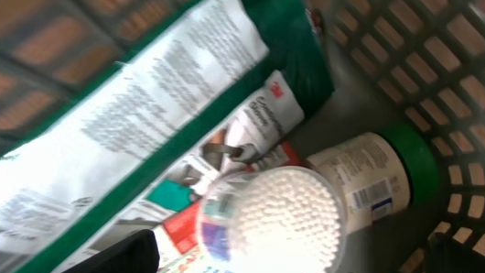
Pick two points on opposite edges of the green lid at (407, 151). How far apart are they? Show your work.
Real size ≈ 6.2 cm
Opposite edges: (394, 126), (431, 198)
Size in the image = √((431 - 394)² + (198 - 126)²) = 81 px
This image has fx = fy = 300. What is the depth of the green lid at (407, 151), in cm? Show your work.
Distance from the camera = focal length × real size / size in the image = 300 × 6.2 / 81 = 23.0 cm
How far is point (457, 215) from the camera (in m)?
0.249
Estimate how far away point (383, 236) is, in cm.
26.7
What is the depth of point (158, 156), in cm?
19.8
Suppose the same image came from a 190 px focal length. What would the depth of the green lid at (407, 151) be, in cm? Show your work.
Distance from the camera = focal length × real size / size in the image = 190 × 6.2 / 81 = 14.5 cm
